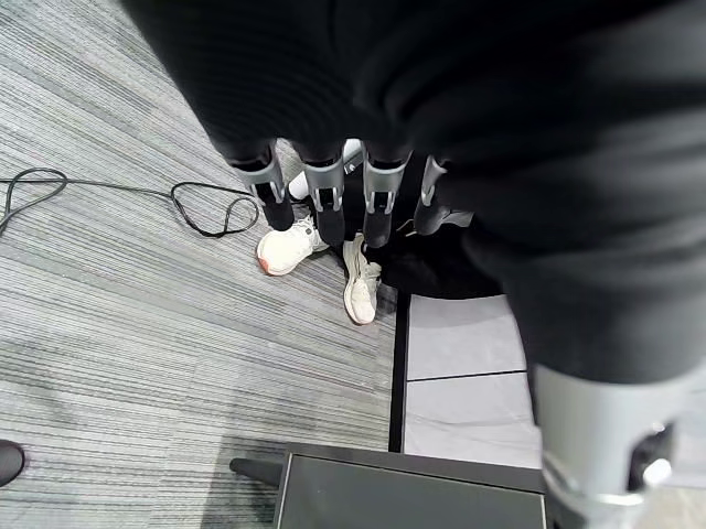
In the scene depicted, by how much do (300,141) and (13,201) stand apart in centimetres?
64.0

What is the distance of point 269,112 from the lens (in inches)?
2.73

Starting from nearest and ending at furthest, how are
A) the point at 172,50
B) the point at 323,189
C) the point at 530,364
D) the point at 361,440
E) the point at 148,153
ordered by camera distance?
the point at 172,50 < the point at 530,364 < the point at 323,189 < the point at 148,153 < the point at 361,440

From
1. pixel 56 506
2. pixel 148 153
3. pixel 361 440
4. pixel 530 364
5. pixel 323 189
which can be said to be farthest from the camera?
pixel 361 440

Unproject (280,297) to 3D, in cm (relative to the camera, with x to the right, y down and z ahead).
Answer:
(-17.2, 2.2, 73.5)

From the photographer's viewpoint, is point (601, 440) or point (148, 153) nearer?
point (601, 440)

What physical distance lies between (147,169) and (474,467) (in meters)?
0.690

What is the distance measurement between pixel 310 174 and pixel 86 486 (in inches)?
22.79

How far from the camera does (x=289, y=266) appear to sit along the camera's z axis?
71.8 cm

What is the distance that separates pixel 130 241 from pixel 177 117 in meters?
0.286

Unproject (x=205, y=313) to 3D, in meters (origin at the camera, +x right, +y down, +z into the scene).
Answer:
(-0.282, 0.049, 0.625)

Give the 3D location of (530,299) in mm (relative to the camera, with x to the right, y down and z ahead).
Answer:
(32, 2, 64)

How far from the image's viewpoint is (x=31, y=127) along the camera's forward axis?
0.519 m

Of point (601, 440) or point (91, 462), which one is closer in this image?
point (601, 440)

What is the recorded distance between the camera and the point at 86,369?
0.492m

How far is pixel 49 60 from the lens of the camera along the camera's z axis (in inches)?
21.83

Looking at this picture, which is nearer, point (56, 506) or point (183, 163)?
point (56, 506)

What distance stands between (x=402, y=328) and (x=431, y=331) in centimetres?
8.3

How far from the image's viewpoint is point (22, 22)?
0.539 meters

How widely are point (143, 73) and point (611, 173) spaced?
0.859 metres

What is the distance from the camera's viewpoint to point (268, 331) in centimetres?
70.0

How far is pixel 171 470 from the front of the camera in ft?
1.754

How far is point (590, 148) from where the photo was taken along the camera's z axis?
45mm
